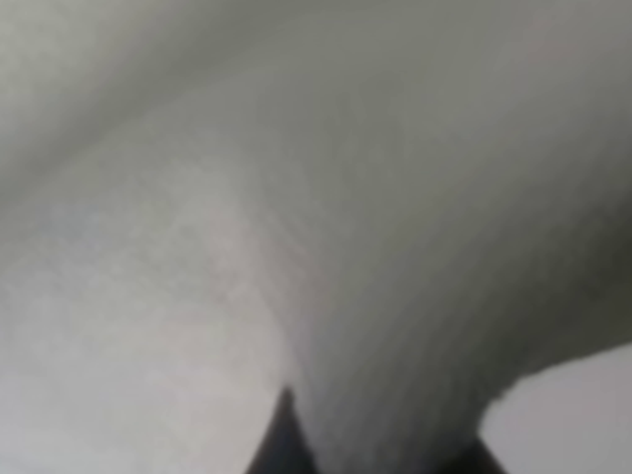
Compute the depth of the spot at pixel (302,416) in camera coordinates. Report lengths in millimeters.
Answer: The camera is 110 millimeters from the spot at pixel (302,416).
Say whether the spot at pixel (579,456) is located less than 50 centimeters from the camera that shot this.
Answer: yes
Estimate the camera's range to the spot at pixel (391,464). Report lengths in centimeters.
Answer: Roughly 9.9 centimeters.
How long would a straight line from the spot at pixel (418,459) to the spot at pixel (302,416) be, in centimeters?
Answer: That's roughly 1.5 centimeters.
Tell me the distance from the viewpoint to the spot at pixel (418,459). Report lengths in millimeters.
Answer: I'd estimate 101 millimeters.
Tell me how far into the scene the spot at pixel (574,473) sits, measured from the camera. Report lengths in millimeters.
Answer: Around 213 millimeters.
